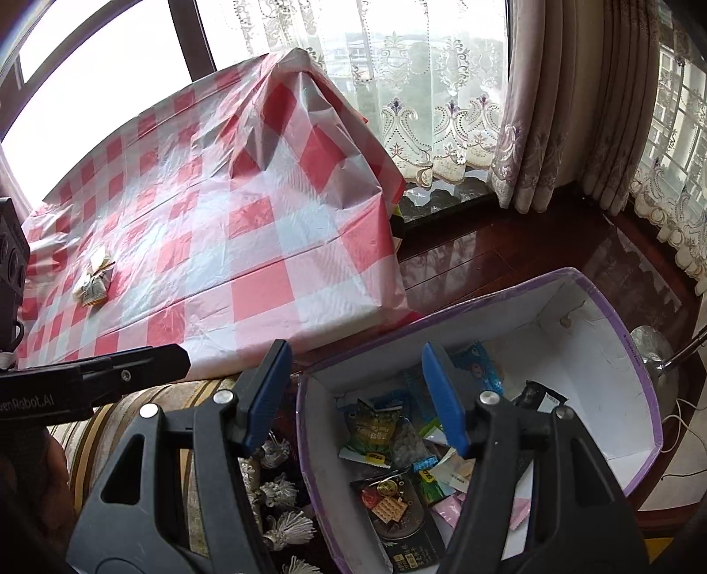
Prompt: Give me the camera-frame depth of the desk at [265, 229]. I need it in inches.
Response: 10.8 inches

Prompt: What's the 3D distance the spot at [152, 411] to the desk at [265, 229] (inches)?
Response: 9.4 inches

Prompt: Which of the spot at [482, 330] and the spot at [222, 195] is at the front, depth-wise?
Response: the spot at [482, 330]

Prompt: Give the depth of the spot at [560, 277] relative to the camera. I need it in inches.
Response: 8.9 inches

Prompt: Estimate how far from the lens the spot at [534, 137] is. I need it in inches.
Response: 28.1 inches

